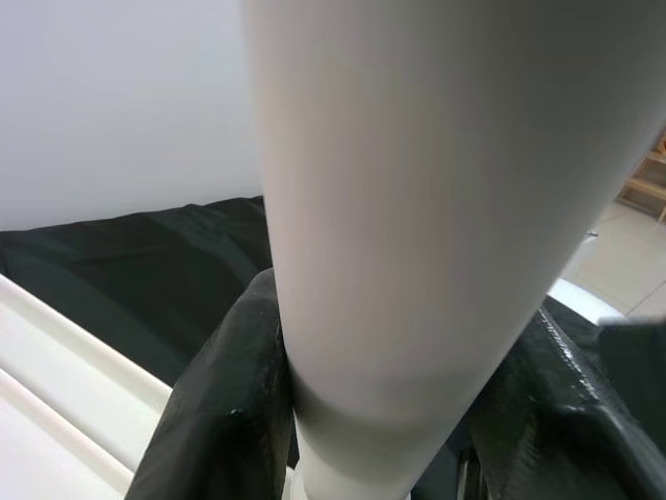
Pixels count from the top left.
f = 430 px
In this image, the depth of pixel (242, 300) is roughly seven centimetres.
Pixel (433, 395) lies at a distance from pixel (319, 316) of about two centimetres.
The camera depth at pixel (433, 395) is six centimetres.
The range from the camera to pixel (292, 346) is six centimetres.
Pixel (319, 316) is at a depth of six centimetres.
